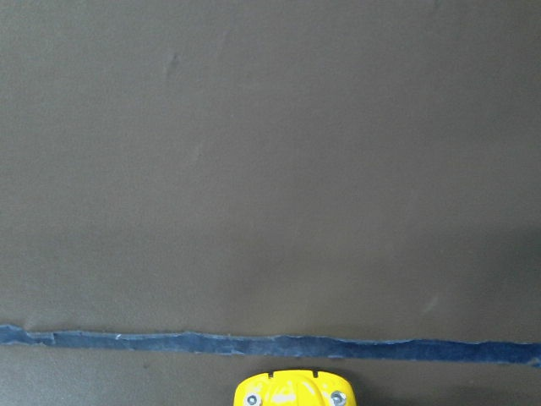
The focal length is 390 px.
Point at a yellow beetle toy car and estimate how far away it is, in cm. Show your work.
Pixel: (290, 386)
Opposite edges: (237, 387), (351, 387)
Apparent span = 351 - 237 = 114 px
Physical span ≈ 4.4 cm
Depth = focal length * physical span / apparent span = 390 * 4.4 / 114 = 15.1 cm
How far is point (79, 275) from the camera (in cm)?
15.6
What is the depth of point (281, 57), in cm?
13.8
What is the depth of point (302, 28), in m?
0.136
